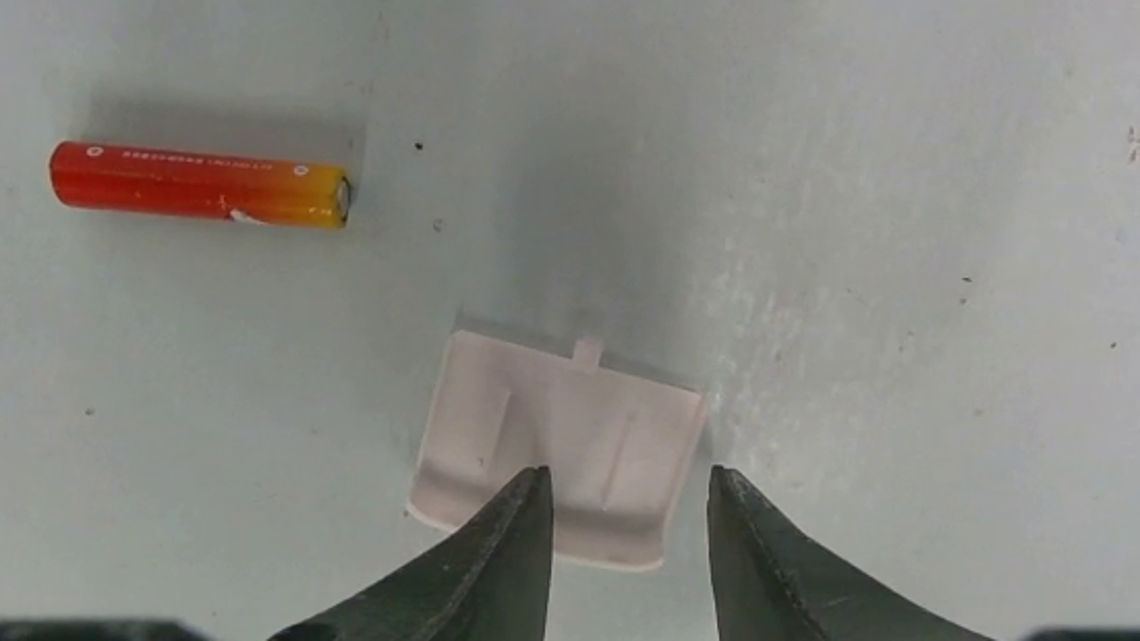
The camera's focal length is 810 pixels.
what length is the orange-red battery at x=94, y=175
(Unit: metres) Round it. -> 0.04
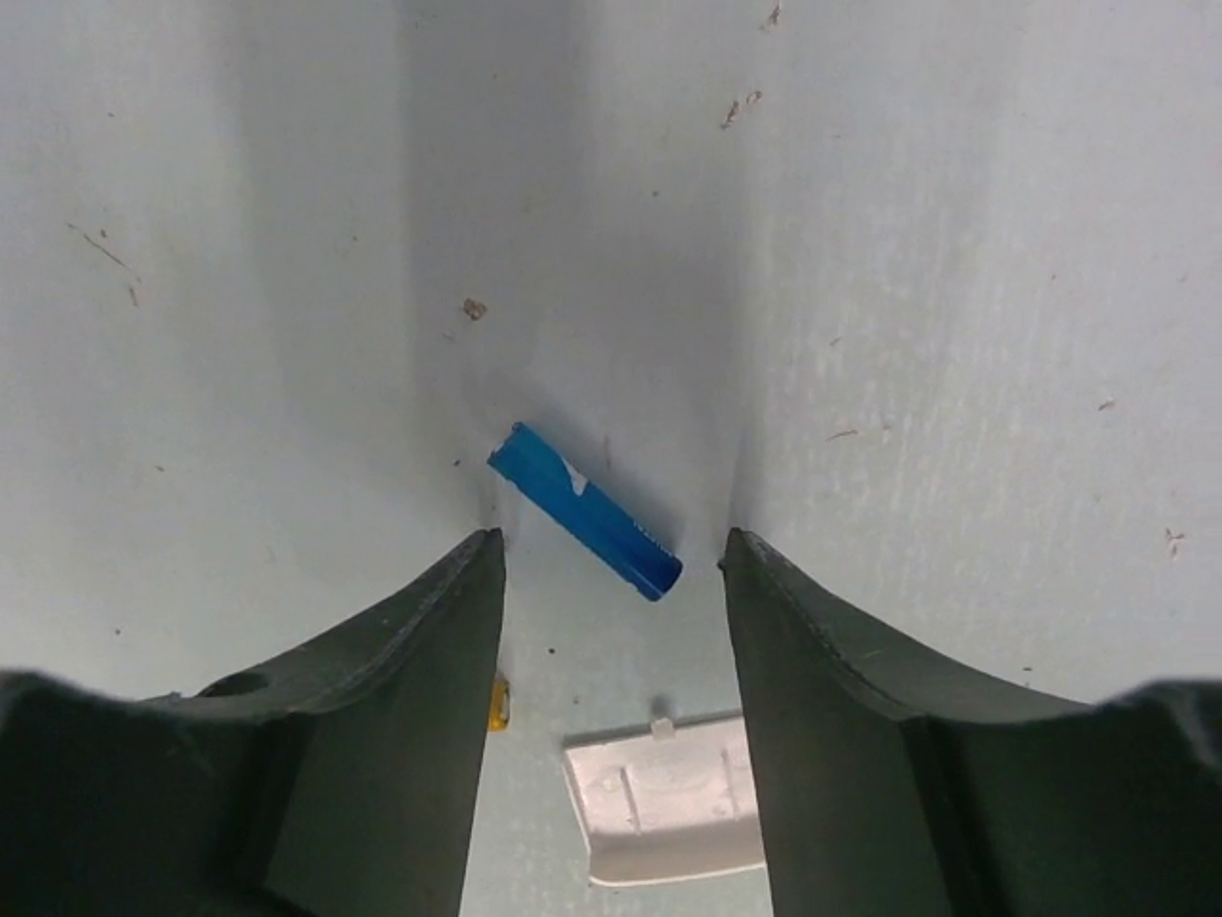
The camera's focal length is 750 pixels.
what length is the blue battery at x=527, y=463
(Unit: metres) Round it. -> 0.04
